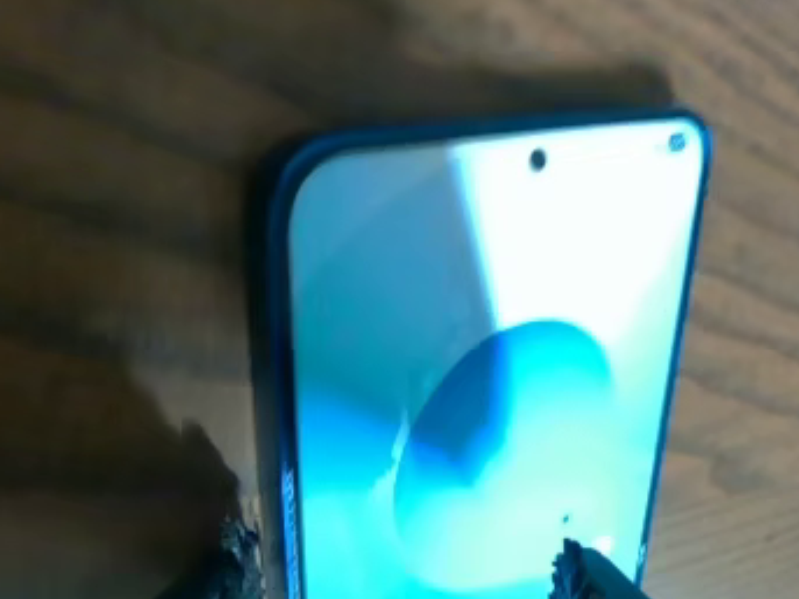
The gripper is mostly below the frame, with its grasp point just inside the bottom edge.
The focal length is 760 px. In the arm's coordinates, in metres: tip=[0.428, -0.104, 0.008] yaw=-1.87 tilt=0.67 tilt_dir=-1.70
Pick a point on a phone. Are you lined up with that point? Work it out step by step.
Phone: at (481, 243)
Spot straight below the gripper: (355, 547)
Error right in the image ≈ 0.019 m
Error up in the image ≈ 0.040 m
Image right, in the arm's axes = (cos(yaw), sin(yaw)) = (cos(-1.87), sin(-1.87)) = (-0.295, -0.956)
Image up, in the arm's axes = (-sin(yaw), cos(yaw)) = (0.956, -0.295)
Move = error right × image right + error up × image up = 0.019 × (-0.295, -0.956) + 0.040 × (0.956, -0.295) = (0.033, -0.030) m
New position = tip + move = (0.428, -0.104) + (0.033, -0.030) = (0.461, -0.134) m
Distance to move = √(0.033² + (-0.030)²) = 0.045 m
Lined up (within 0.02 m)? 0.045 ≥ 0.02, so no
